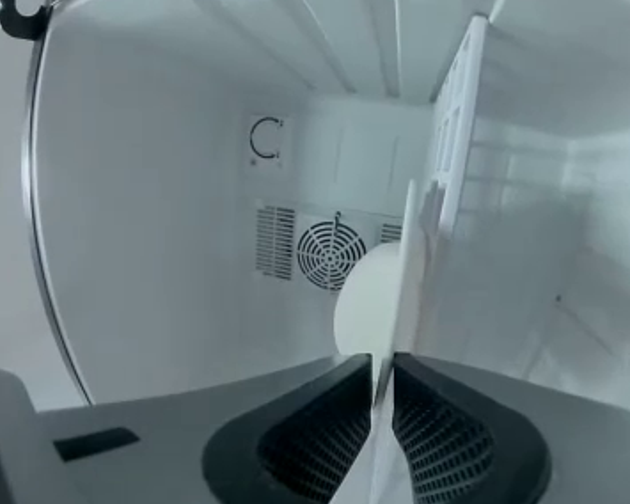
Input: If I'm looking through this camera, how far away is the surface at (173, 103)?
A) 20 cm
B) 9 cm
C) 30 cm
D) 14 cm
Output: A
Input: Say the depth of the surface at (547, 357).
A) 21 cm
B) 57 cm
C) 35 cm
Output: A
Input: Which object lies further away from the lens, the surface at (464, 114) or the surface at (128, 245)?
A) the surface at (464, 114)
B) the surface at (128, 245)
Output: B
Input: If you stretched a string from the surface at (176, 64) straight to the surface at (471, 354), how long would it be?
A) 43 cm
B) 22 cm
Output: A
Input: Can you tell me which is farther away, the surface at (503, 126) or the surface at (471, 354)?
A) the surface at (503, 126)
B) the surface at (471, 354)
Output: B
Input: Give me the depth of the surface at (176, 64).
A) 33 cm
B) 18 cm
Output: B
